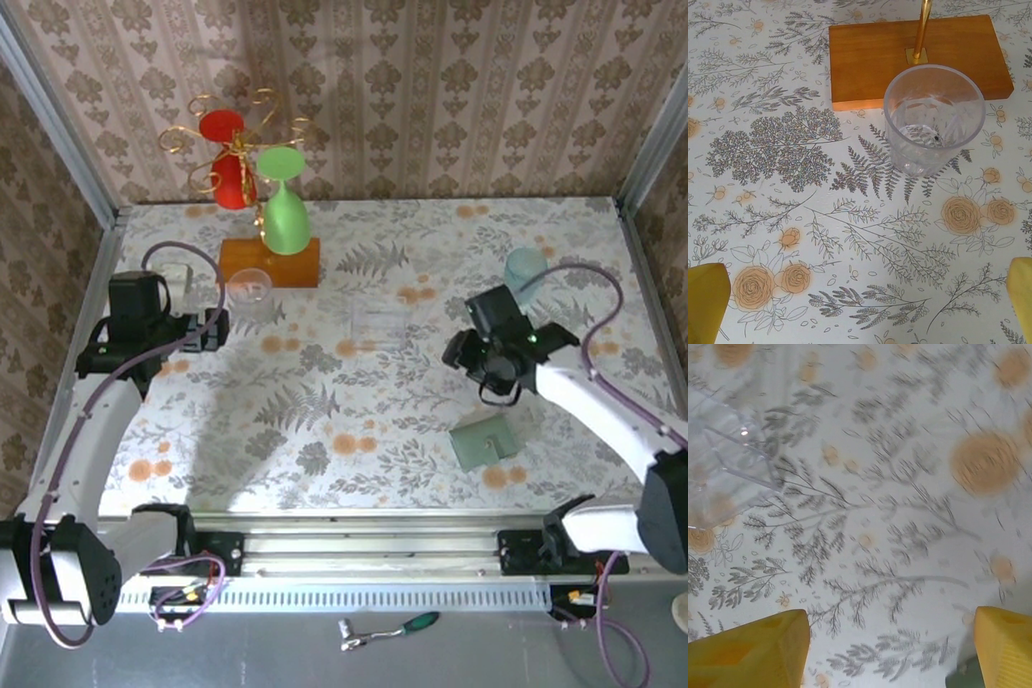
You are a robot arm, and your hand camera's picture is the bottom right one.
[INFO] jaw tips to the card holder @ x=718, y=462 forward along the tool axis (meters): 0.171
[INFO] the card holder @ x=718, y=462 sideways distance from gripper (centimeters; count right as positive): -14.8
